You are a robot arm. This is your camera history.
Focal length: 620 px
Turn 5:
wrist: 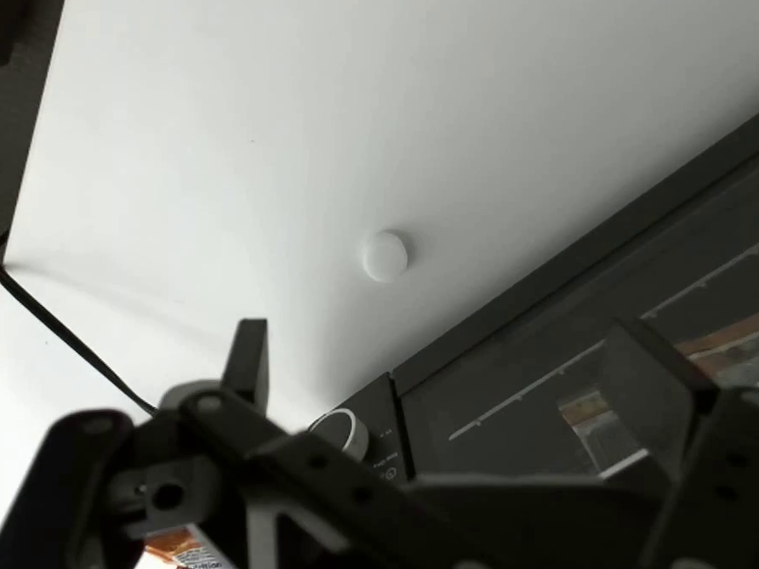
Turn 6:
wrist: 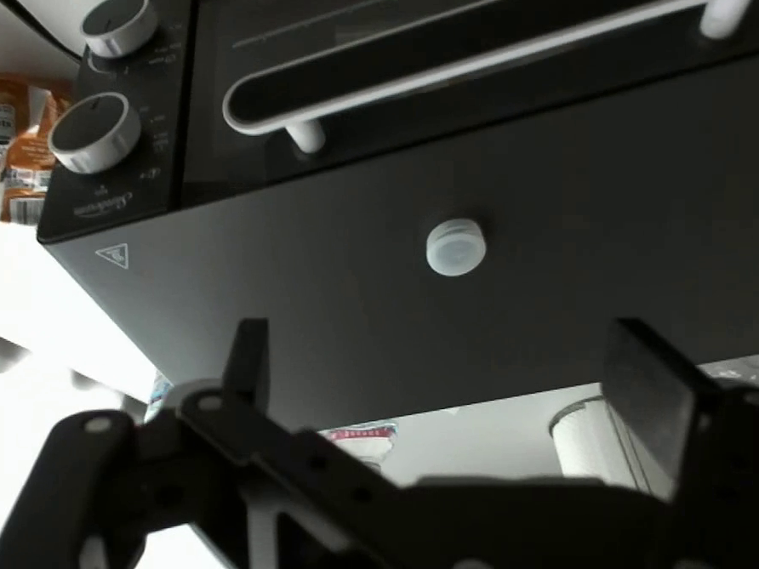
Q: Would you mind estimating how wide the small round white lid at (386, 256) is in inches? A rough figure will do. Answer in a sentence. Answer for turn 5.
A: I'd say 1 in.
